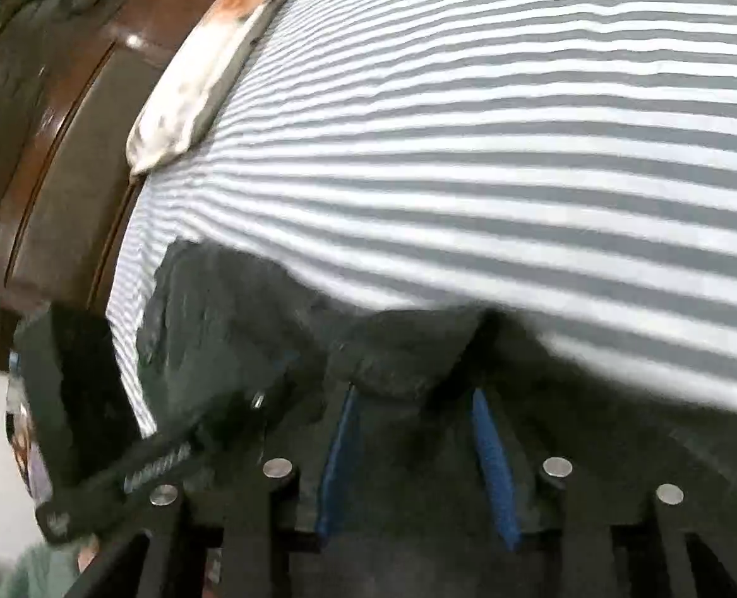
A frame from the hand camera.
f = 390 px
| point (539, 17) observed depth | 6.8 inches. |
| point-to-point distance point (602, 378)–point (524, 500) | 2.8 inches. |
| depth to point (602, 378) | 4.5 inches. |
